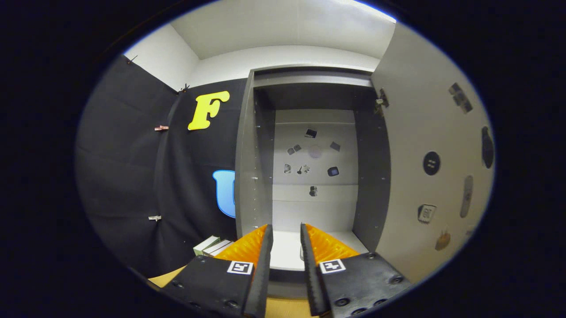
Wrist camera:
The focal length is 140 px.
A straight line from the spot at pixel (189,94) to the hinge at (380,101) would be 52.1 in long.
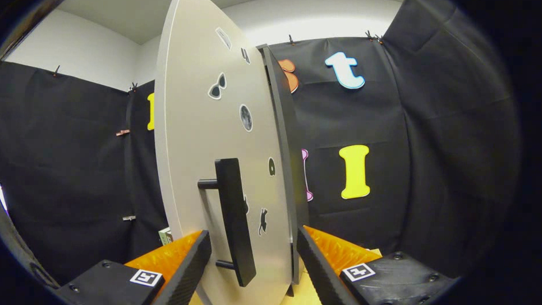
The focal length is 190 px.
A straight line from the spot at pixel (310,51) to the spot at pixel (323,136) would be 22.0 in long.
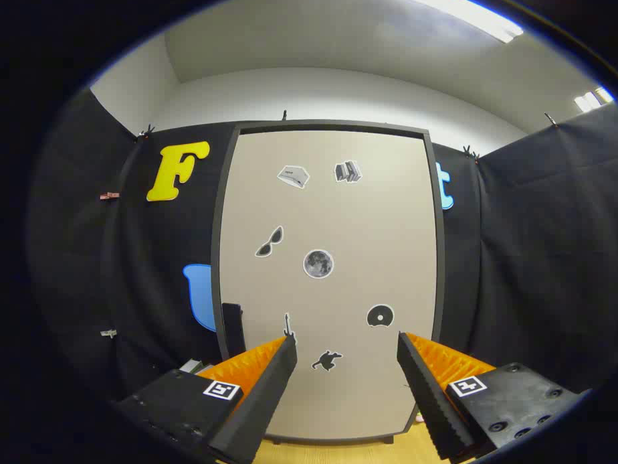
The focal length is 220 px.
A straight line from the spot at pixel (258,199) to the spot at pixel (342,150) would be 5.3 in long.
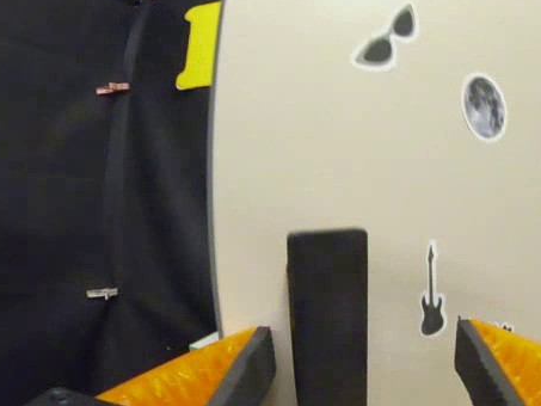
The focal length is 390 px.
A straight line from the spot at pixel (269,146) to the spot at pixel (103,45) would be 50.8 in long.
